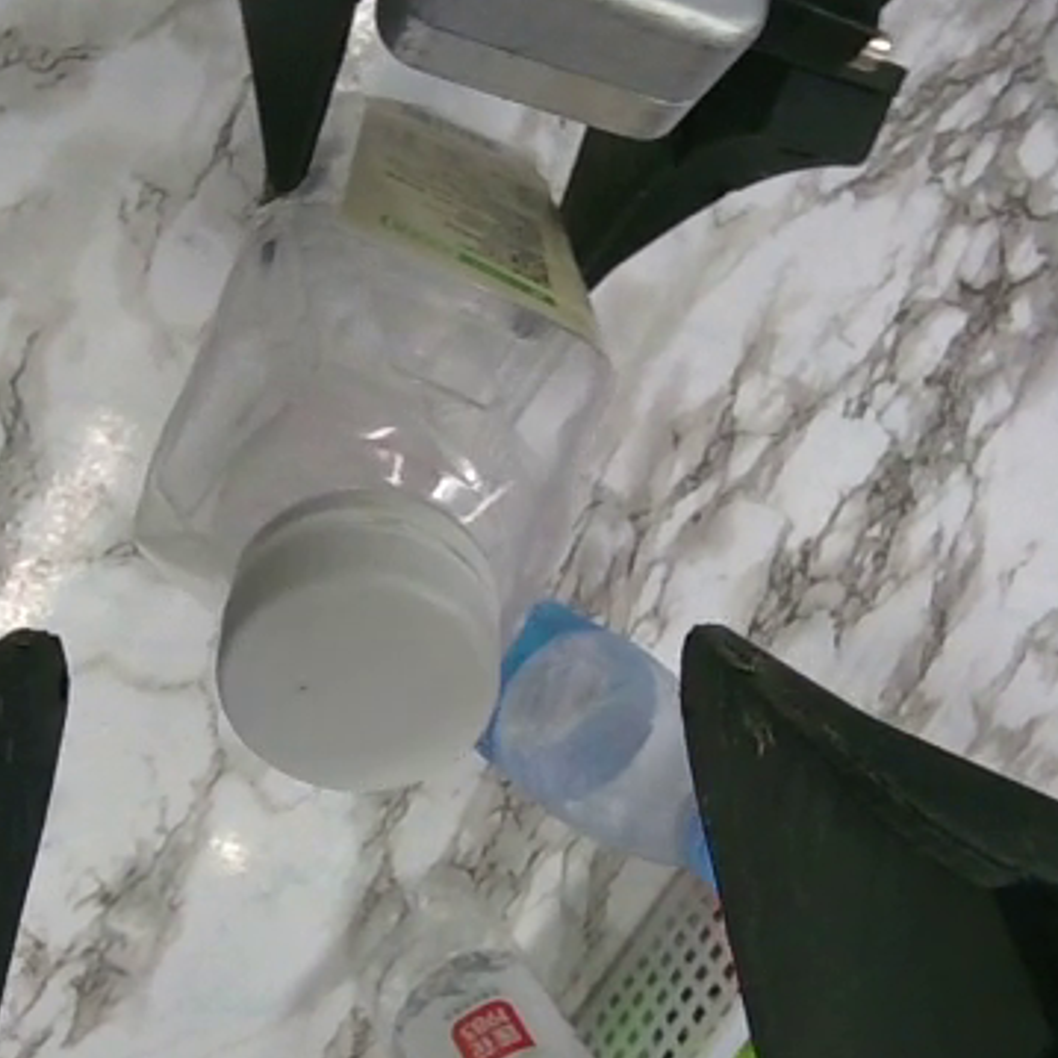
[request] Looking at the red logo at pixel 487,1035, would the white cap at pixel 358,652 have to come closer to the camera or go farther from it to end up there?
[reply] farther
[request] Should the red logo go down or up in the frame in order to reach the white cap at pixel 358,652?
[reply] up
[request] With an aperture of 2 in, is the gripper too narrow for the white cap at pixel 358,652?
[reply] no
